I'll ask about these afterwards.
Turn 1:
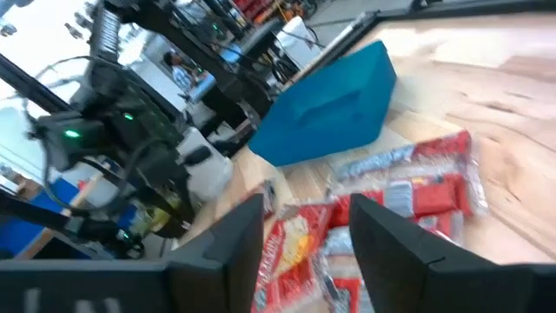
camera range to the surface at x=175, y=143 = 63.9 centimetres
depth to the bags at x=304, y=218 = 35.0 centimetres
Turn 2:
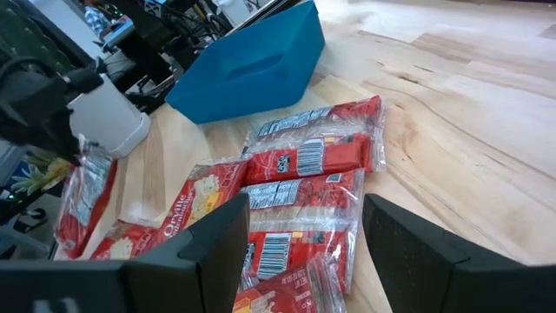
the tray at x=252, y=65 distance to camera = 56.7 centimetres
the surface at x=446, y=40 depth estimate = 32.9 centimetres
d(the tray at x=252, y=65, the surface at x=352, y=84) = 26.8 centimetres
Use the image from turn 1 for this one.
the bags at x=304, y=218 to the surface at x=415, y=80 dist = 28.3 centimetres
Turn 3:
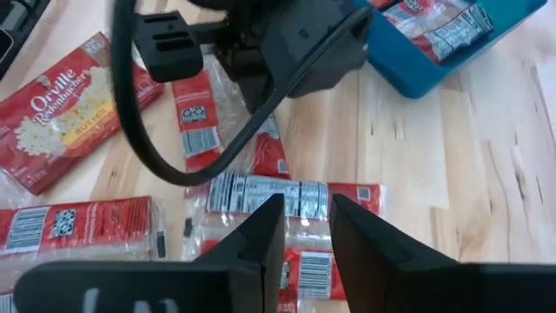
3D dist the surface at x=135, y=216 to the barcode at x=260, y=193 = 10.7 centimetres
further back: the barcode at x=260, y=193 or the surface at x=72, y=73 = the surface at x=72, y=73
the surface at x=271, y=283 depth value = 6.9 centimetres
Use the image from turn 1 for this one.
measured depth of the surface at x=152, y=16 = 58.3 centimetres
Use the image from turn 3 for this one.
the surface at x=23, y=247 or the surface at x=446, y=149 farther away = the surface at x=446, y=149
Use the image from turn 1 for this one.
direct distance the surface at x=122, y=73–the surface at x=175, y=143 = 21.6 centimetres
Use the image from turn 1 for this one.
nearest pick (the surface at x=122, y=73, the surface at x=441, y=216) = the surface at x=441, y=216
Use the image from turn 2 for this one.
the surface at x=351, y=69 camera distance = 38.7 centimetres
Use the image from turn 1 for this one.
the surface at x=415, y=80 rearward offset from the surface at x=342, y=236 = 14.5 centimetres
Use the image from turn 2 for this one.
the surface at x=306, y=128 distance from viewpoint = 31.1 centimetres
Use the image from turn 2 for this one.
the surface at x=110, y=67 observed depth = 111.8 centimetres
